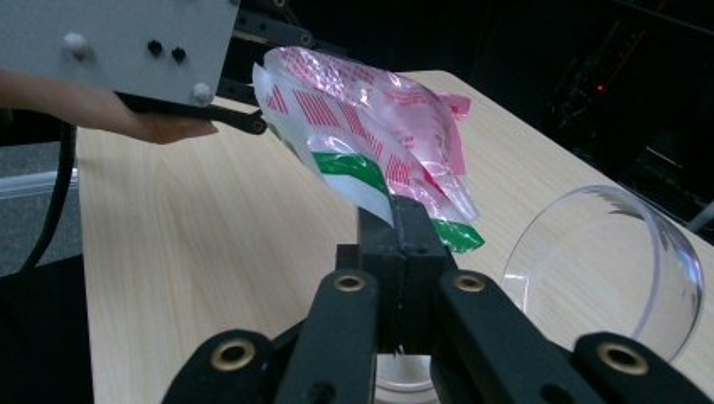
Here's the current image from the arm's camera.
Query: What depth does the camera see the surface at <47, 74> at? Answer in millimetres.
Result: I'd estimate 103 millimetres.
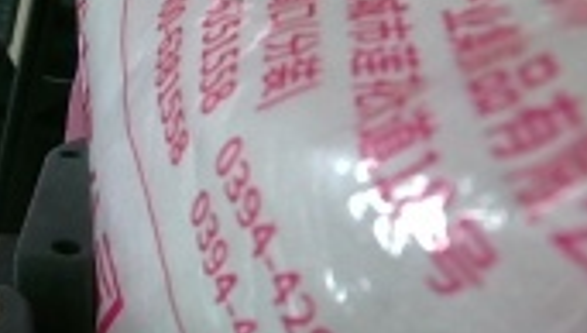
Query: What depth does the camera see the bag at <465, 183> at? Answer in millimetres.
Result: I'd estimate 63 millimetres.
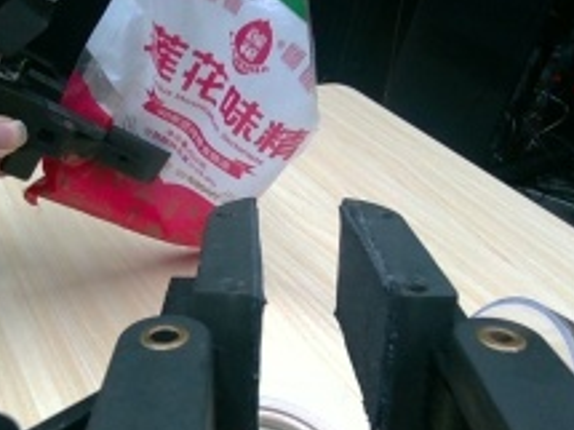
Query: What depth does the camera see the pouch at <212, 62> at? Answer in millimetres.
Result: I'd estimate 303 millimetres.
